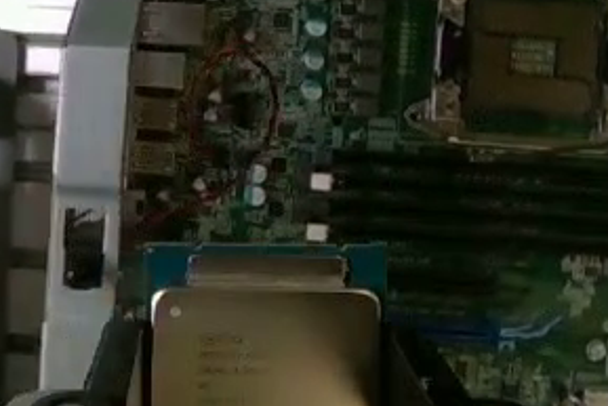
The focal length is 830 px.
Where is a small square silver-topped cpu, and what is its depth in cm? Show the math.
Position in the image: (266, 375)
Edges: (152, 389), (377, 389)
Size in the image = 377 - 152 = 225 px
True size ~ 3.7 cm
Distance from the camera = focal length * true size / size in the image = 830 * 3.7 / 225 = 13.6 cm
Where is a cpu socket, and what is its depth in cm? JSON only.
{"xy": [535, 55], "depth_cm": 34.6}
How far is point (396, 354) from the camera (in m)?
0.131
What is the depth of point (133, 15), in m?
0.211
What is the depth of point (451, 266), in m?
0.350
